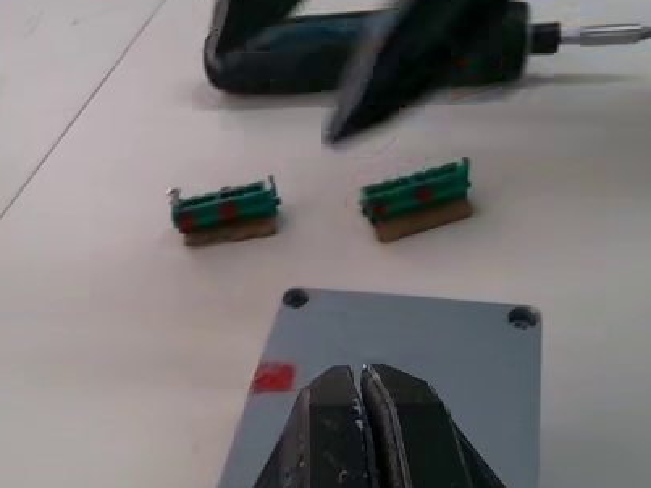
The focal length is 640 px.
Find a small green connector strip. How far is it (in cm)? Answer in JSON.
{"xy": [430, 188], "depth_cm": 26.7}
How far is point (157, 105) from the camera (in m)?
0.366
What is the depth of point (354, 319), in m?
0.171
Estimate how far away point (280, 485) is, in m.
0.069
